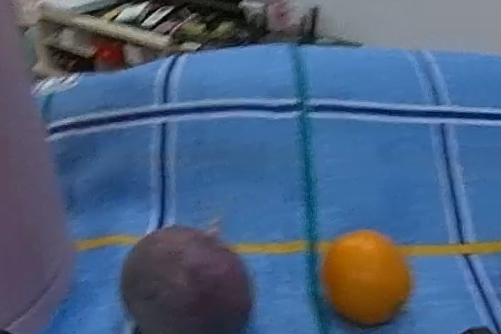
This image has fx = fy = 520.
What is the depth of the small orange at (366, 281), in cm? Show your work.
Physical span ≈ 4.0 cm
Endpoints: (350, 232), (381, 323)
Apparent span = √((381 - 350)² + (323 - 232)²) = 96 px
Depth = focal length × physical span / apparent span = 520 × 4.0 / 96 = 21.7 cm
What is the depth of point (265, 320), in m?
0.210
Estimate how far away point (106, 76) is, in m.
0.308
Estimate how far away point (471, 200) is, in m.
0.256
